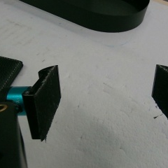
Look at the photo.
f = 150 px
- far object the spot at pixel (160, 14) vs the spot at pixel (151, 110): spot at pixel (160, 14)
- the spot at pixel (73, 66) distance to camera (centimetres): 19.6
- depth to the spot at pixel (92, 80) (centimetres): 18.3
